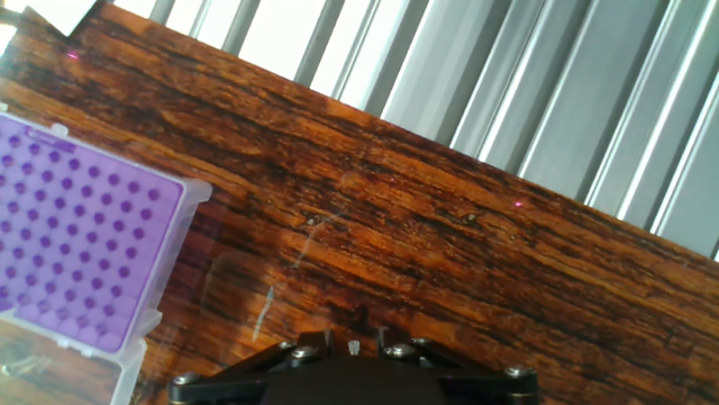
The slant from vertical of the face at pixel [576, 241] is 90°.
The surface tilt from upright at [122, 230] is 89°.
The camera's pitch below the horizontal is 88°.
